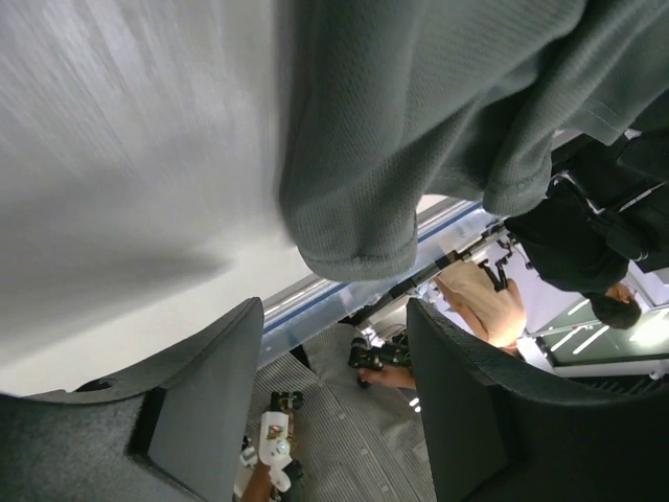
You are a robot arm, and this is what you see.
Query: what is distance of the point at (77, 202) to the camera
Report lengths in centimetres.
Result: 7.0 cm.
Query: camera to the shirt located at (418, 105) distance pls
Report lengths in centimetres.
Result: 8.8 cm.
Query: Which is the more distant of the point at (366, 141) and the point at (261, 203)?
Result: The point at (261, 203).
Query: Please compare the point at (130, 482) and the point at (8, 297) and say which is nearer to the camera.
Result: The point at (130, 482).
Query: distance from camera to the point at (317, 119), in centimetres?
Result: 8.1 cm.
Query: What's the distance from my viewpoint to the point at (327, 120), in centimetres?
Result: 8.0 cm.
